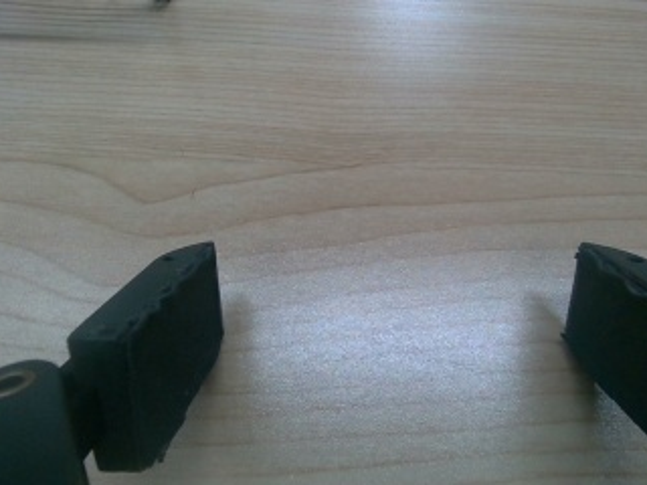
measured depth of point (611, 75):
15.7 centimeters
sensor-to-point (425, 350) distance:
11.8 centimeters
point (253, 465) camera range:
10.5 centimeters
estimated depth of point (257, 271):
12.7 centimeters
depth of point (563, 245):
13.0 centimeters
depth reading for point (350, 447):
10.5 centimeters
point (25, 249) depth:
13.3 centimeters
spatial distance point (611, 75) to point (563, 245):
7.8 centimeters
